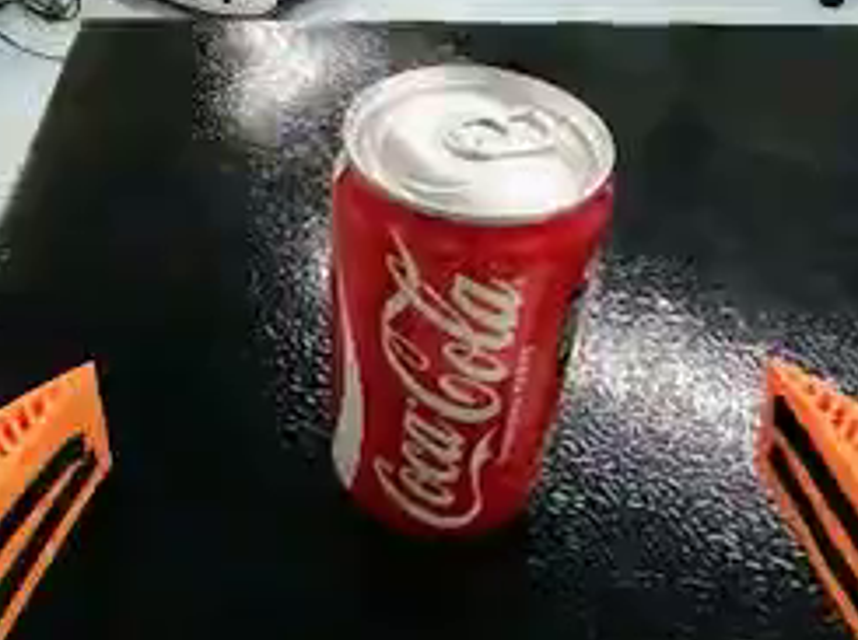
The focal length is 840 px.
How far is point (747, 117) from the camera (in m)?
0.390
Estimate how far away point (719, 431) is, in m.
0.247
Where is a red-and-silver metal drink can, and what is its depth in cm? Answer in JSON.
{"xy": [467, 306], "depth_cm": 16.5}
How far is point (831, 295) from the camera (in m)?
0.297
